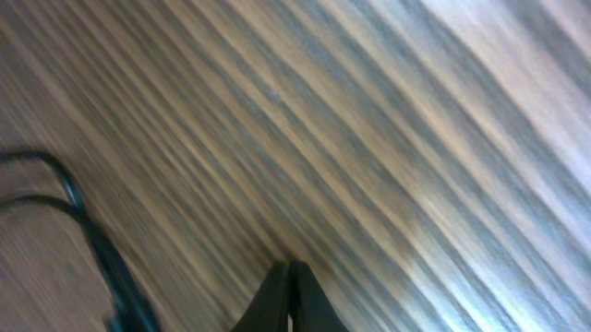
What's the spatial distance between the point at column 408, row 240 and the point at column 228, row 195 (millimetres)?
59 millimetres.
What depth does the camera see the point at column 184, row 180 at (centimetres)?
10.4 centimetres.
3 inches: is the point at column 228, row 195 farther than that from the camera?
Yes.
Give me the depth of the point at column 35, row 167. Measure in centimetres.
11.9 centimetres.
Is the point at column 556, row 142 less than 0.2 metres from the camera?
Yes.
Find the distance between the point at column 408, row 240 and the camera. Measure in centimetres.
8.9 centimetres.
